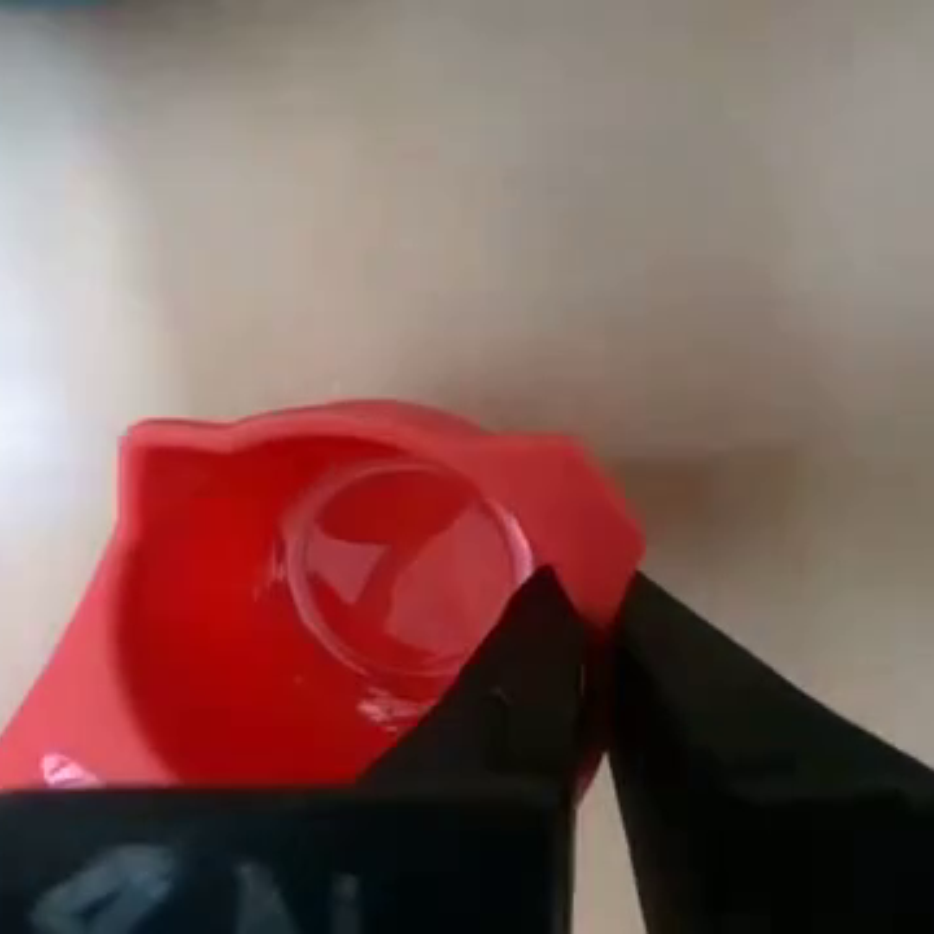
How far must you still advance to be level with the red cup? Answer in cm.
Answer:
1.1
What lateral offset do the fingertips have to make up to be aligned with the red cup? Answer in cm. Use signs: + is right.
Answer:
-3.6
